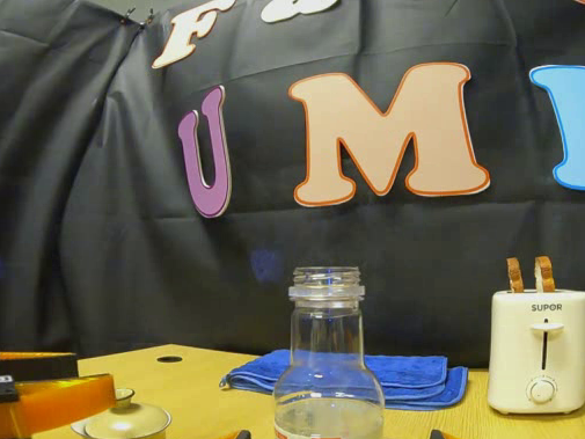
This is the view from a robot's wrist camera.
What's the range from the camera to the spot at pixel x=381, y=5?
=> The camera is 80.4 centimeters from the spot at pixel x=381, y=5.
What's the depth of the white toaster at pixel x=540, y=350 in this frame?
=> Close to 32.9 centimeters.
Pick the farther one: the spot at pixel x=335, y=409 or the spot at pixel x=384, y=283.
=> The spot at pixel x=384, y=283 is farther.
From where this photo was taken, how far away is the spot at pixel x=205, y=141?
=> It's about 92.2 centimeters away.
